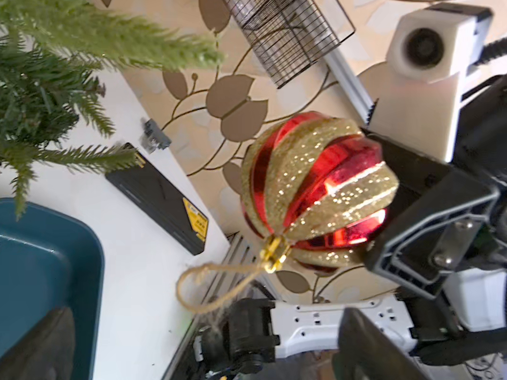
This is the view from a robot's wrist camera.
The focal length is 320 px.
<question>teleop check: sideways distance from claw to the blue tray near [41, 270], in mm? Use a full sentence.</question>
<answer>I need to move sideways to line up with the blue tray, and the move is 212 millimeters to the left.</answer>
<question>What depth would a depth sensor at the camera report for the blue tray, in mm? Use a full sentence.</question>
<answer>The z-distance from the camera to the blue tray is 408 millimeters.</answer>
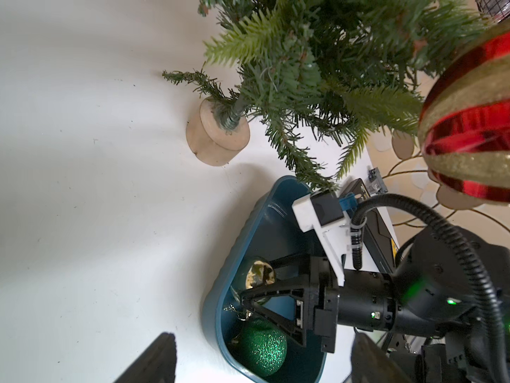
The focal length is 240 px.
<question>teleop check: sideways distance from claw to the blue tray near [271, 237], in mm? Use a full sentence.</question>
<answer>I need to move sideways to line up with the blue tray, and the move is 10 millimeters to the right.</answer>
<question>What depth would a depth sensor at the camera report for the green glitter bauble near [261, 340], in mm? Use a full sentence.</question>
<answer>The z-distance from the camera to the green glitter bauble near [261, 340] is 263 millimeters.</answer>
